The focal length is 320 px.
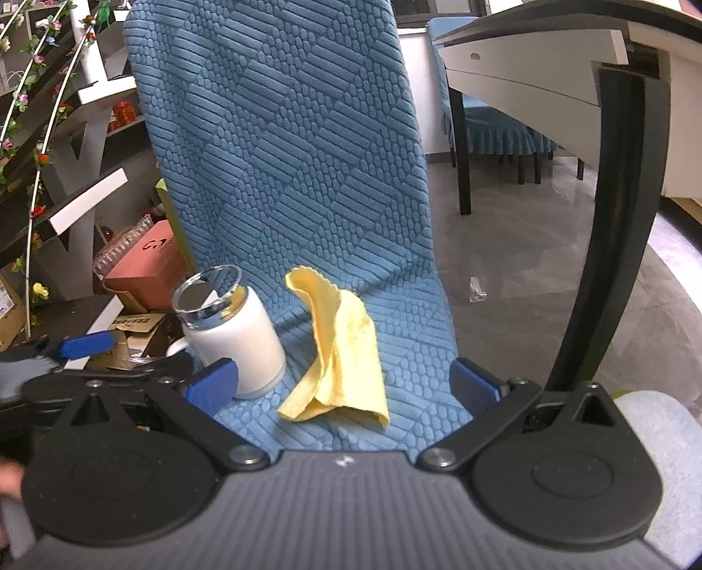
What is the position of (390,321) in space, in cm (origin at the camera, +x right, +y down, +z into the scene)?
(5.6, 4.5, 38.5)

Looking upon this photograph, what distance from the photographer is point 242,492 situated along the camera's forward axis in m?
0.045

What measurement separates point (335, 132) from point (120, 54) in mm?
1045

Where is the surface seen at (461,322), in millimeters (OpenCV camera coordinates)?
(349, 116, 914)

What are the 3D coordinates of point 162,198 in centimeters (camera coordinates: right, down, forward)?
(-35.4, -16.6, 56.2)

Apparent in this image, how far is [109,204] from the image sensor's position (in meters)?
1.398

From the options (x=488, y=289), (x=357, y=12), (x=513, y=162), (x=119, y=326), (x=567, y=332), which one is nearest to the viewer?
(x=357, y=12)

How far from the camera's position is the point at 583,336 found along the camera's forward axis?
33.6cm

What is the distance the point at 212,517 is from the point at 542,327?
98.3cm

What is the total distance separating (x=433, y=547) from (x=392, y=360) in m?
0.308

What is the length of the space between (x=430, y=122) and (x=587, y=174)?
1.002m

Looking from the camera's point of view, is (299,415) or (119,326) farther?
(119,326)

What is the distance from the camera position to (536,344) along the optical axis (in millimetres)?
778

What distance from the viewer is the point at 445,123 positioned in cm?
160.1

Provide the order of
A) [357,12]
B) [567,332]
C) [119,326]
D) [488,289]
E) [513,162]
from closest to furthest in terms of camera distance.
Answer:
1. [357,12]
2. [567,332]
3. [119,326]
4. [488,289]
5. [513,162]

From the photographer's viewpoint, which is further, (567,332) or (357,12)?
(567,332)

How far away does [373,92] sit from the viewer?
1.062 feet

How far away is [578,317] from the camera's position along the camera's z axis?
13.32 inches

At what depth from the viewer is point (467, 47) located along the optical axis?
1.948 feet

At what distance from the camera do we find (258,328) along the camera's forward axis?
30.7cm

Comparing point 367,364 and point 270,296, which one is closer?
point 367,364

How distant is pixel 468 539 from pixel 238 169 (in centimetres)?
42.3

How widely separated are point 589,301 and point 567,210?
4.047 ft
